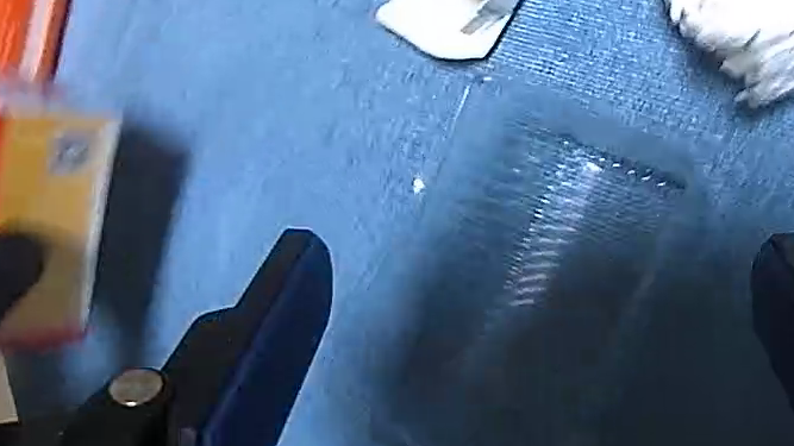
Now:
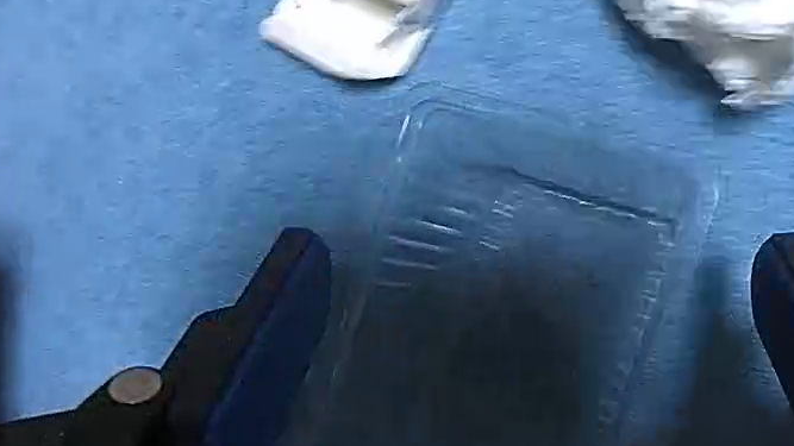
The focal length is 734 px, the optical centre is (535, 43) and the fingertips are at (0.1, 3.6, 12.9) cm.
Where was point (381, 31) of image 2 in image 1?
[466, 18]
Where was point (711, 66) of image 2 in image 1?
[726, 63]
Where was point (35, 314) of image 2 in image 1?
[185, 240]
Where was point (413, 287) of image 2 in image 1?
[485, 235]
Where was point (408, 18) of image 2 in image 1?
[488, 7]
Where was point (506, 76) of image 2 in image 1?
[571, 60]
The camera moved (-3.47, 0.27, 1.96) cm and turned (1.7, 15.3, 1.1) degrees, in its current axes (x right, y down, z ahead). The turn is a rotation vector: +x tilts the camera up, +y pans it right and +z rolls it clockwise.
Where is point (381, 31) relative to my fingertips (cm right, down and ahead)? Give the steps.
Same point in image 1: (466, 18)
Lens distortion: small
Without the rotation = (466, 18) rotated by (-1.7, -15.3, -1.1) degrees = (258, 42)
Disparity in x = 258 − 381 = -123 px
Pixels from centre = 258 − 535 = -277 px
Depth = (focal length × move right − pixels from centre × move ahead) ÷ disparity = (734 × (-3.47) − (-277) × 1.96) ÷ (-123) = (-2546.98 − (-542.92)) ÷ (-123) = -2004.06 ÷ (-123) = 16.3 cm
Right of the camera = (x − centre x) × depth ÷ focal length = (381 − 535) × 16.3 ÷ 734 = -3.4 cm
Down from the camera = (y − centre y) × depth ÷ focal length = (31 − 43) × 16.3 ÷ 734 = -0.3 cm
From the fingertips = (right, down, depth) − fingertips = (-3.4, -0.3, 16.3) − (0.1, 3.6, 12.9) = (-3.5, -3.9, 3.4) cm
Would closing now pinch that exact spot? no
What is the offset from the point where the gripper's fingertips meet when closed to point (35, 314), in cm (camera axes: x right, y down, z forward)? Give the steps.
Same point in image 1: (185, 240)
Lens distortion: too large to triangulate
Estimated depth ≈ 17.9 cm
Right of the camera ≈ -15.7 cm
Down from the camera ≈ 8.5 cm
From the fingertips = (right, down, depth) − fingertips = (-15.7, 8.5, 17.9) − (0.1, 3.6, 12.9) = (-15.8, 4.9, 5.0) cm
Would closing now pinch that exact spot? no
